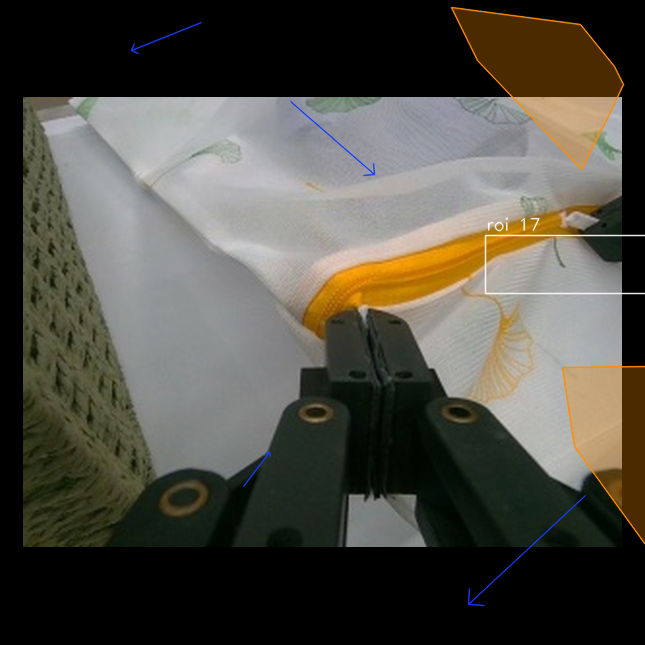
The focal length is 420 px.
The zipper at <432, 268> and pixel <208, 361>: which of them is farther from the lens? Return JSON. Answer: {"answer": "pixel <208, 361>"}
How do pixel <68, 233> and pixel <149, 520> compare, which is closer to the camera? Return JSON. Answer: {"answer": "pixel <149, 520>"}
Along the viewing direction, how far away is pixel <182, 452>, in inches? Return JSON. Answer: {"answer_in": 6.4}
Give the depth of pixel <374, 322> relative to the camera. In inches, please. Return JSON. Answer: {"answer_in": 4.1}
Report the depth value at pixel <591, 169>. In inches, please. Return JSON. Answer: {"answer_in": 7.9}
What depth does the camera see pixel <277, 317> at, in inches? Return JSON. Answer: {"answer_in": 8.3}
